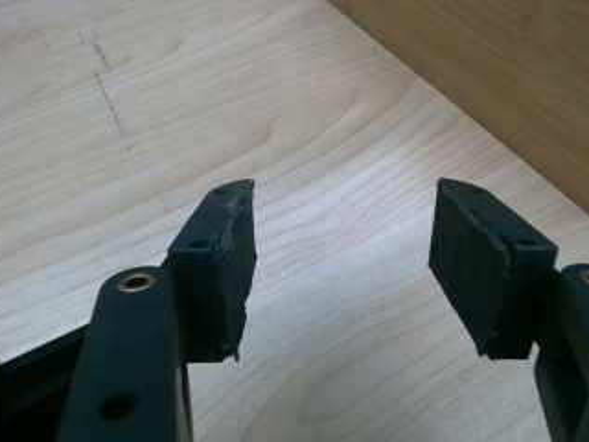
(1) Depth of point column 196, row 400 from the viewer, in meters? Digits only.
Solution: 0.132
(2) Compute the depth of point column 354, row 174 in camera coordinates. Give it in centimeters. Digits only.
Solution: 18.2
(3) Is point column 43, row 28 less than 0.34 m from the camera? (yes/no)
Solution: Yes
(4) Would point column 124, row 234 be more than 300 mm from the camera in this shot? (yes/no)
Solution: No
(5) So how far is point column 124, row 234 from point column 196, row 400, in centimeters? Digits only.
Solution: 7.6
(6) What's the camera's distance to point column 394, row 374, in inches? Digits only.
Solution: 5.2
